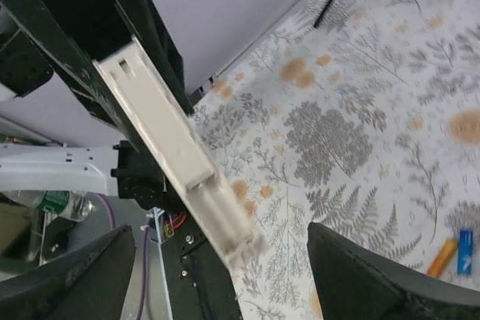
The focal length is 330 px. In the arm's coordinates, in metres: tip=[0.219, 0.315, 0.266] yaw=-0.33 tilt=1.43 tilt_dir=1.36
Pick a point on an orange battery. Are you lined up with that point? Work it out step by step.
Orange battery: pixel (448, 248)
Spot straight below the gripper: (396, 305)
Offset right in the image ≈ 0.059 m
Offset up in the image ≈ 0.043 m
Image right, in the arm's axes = (cos(yaw), sin(yaw)) = (cos(-0.33), sin(-0.33)) = (0.946, -0.324)
Image up, in the arm's axes = (-sin(yaw), cos(yaw)) = (0.324, 0.946)
Move = offset right × image right + offset up × image up = 0.059 × (0.946, -0.324) + 0.043 × (0.324, 0.946) = (0.070, 0.022) m
New position = tip + move = (0.219, 0.315) + (0.070, 0.022) = (0.289, 0.337) m
Length of the move = √(0.070² + 0.022²) = 0.073 m
Lined up (within 0.02 m)? 0.073 ≥ 0.02, so no
